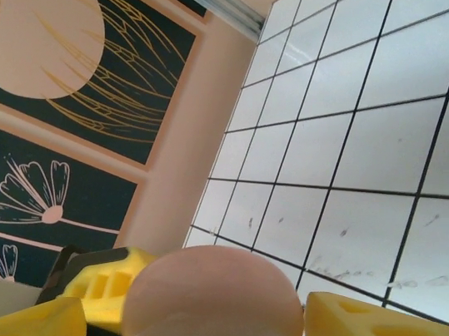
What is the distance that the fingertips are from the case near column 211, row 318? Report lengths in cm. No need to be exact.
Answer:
The fingertips are 2 centimeters from the case near column 211, row 318.
